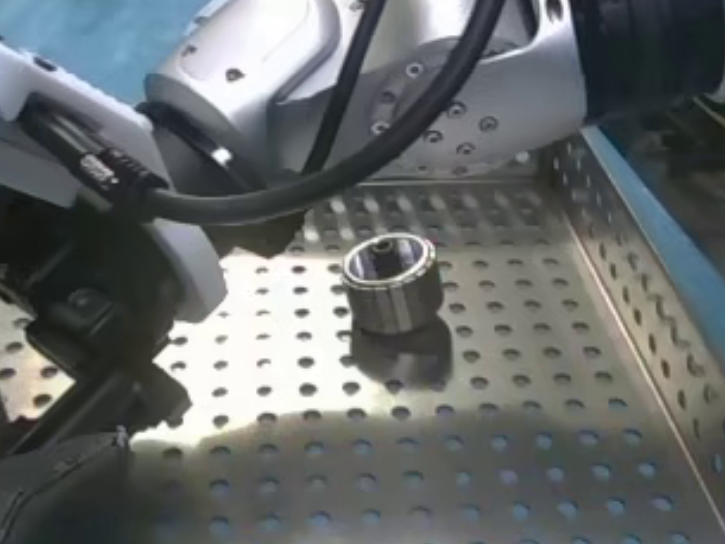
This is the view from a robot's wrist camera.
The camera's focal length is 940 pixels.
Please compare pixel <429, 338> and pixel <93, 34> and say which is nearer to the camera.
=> I'd say pixel <429, 338>.
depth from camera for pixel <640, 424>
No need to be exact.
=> Roughly 30 centimeters.
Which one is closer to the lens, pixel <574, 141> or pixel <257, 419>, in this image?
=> Pixel <257, 419>, by the look of it.
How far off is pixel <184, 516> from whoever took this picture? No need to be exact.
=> It's roughly 26 centimeters from the lens.
